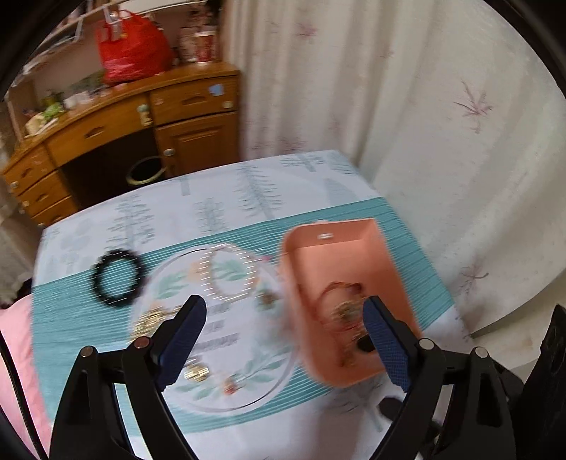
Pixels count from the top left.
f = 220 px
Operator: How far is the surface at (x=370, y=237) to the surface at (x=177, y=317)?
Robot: 0.263 metres
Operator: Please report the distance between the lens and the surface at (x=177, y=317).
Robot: 0.087 metres
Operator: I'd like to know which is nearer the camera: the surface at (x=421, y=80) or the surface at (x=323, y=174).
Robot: The surface at (x=421, y=80)
